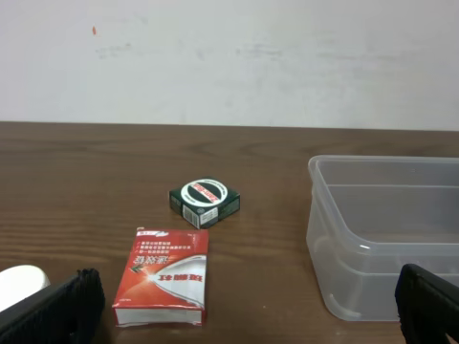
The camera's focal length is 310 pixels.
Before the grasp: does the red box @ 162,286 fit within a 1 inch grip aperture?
No
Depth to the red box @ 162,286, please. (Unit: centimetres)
25.5 centimetres
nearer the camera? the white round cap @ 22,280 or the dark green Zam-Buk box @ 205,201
The white round cap
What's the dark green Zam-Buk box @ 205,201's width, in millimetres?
70 millimetres
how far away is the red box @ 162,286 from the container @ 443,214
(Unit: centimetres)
31.0 centimetres
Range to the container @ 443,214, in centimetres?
34.7 centimetres
